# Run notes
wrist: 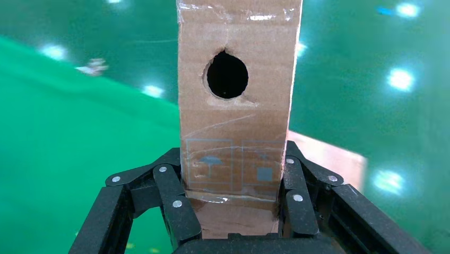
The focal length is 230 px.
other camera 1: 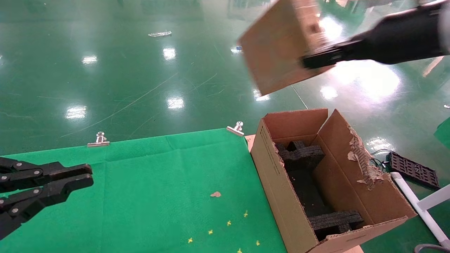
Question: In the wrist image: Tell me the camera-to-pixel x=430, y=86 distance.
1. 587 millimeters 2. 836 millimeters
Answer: 1

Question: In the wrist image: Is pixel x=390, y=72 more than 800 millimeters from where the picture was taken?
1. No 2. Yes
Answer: 1

